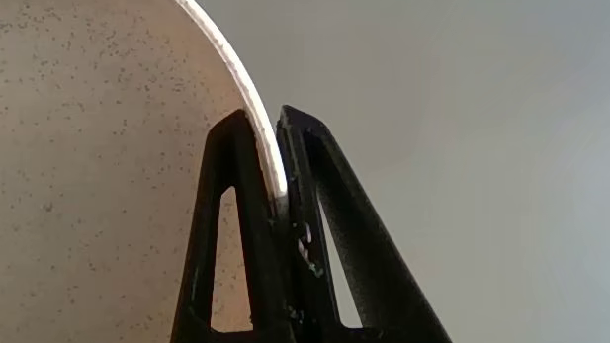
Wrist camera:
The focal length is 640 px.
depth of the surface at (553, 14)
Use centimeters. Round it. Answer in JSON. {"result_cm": 23}
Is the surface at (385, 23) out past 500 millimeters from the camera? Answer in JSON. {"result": false}
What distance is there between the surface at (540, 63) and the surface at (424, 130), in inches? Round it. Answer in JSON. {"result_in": 2}
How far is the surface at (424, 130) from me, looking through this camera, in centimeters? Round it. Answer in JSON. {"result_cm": 25}
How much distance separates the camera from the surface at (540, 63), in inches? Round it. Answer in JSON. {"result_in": 9}
